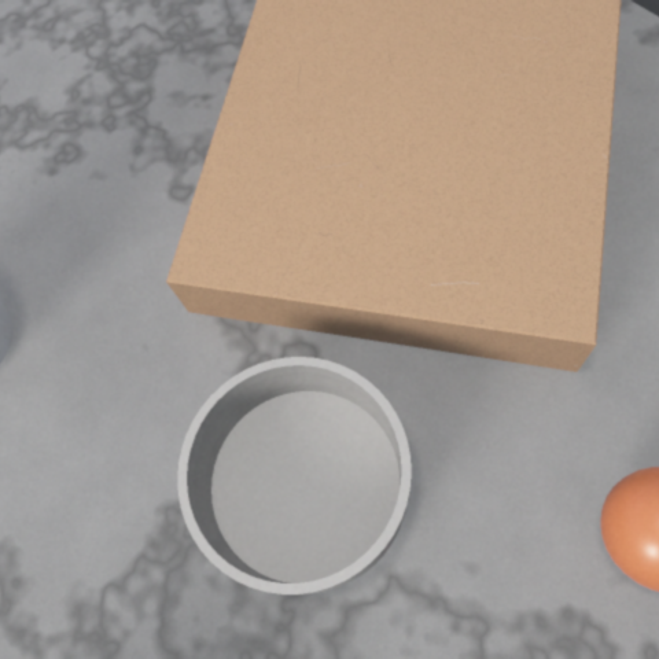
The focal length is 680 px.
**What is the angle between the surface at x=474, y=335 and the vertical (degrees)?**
~0 deg

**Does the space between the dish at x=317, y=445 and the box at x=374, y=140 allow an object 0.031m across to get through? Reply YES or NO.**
NO

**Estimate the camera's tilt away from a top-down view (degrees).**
~23 deg

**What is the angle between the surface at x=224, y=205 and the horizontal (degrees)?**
~0 deg

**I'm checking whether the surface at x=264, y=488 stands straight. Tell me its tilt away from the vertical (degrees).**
~90 deg

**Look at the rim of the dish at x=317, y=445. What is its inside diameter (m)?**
~0.074m

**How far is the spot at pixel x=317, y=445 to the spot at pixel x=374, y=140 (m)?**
~0.126m

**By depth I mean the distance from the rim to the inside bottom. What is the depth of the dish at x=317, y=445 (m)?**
~0.029m

